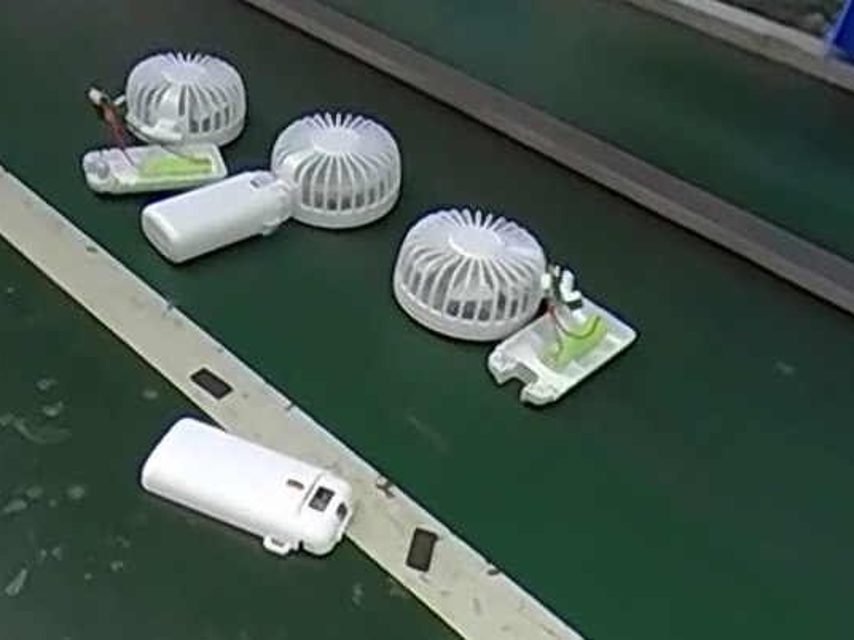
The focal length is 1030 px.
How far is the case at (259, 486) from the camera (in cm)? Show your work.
Endpoints: (147, 457), (344, 532)
Real span ≈ 9.7 cm
Apparent span = sqrt((344 - 147)^2 + (532 - 457)^2) = 211 px
Distance from the camera = focal length * real span / apparent span = 1030 * 9.7 / 211 = 47.4 cm
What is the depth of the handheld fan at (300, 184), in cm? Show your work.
Endpoints: (141, 212), (401, 159)
Real span ≈ 17.5 cm
Apparent span = sqrt((401 - 141)^2 + (212 - 159)^2) = 265 px
Distance from the camera = focal length * real span / apparent span = 1030 * 17.5 / 265 = 68.0 cm
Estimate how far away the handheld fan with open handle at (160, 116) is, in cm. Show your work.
Endpoints: (87, 98), (247, 98)
Real span ≈ 11.3 cm
Apparent span = 247 - 87 = 160 px
Distance from the camera = focal length * real span / apparent span = 1030 * 11.3 / 160 = 72.7 cm
